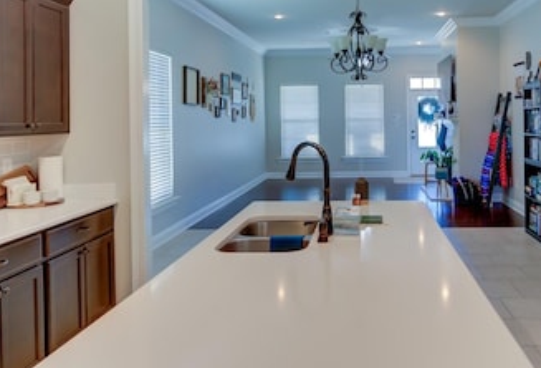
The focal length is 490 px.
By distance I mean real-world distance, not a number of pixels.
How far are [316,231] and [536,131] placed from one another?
4.08m

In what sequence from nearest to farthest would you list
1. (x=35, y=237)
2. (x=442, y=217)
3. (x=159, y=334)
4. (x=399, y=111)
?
(x=159, y=334) → (x=35, y=237) → (x=442, y=217) → (x=399, y=111)

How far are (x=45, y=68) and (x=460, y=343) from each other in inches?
116

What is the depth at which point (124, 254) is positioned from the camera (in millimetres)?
3538

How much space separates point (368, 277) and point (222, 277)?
0.49 meters

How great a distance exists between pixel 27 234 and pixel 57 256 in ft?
0.98

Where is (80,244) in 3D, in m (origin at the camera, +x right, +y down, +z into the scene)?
(-1.09, 0.33, 3.08)

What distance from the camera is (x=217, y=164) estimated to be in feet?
25.2

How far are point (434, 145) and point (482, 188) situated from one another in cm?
356

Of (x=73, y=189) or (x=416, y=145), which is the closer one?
(x=73, y=189)

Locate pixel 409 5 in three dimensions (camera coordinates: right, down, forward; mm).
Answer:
(1887, -2408, 6192)

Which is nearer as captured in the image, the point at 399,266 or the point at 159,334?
the point at 159,334

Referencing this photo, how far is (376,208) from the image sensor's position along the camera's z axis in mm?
2772

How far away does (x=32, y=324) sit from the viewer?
2.71m

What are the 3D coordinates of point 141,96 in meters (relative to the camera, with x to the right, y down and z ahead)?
(-0.86, -0.60, 3.39)

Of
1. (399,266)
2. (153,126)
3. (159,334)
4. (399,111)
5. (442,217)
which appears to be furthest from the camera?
(399,111)

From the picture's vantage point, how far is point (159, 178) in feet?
18.4

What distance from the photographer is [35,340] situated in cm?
275

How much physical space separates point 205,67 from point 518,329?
5.18 metres

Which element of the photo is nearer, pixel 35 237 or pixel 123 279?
pixel 35 237

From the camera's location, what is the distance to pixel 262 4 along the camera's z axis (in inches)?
243

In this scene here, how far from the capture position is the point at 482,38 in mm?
6817

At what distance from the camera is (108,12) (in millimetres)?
3357
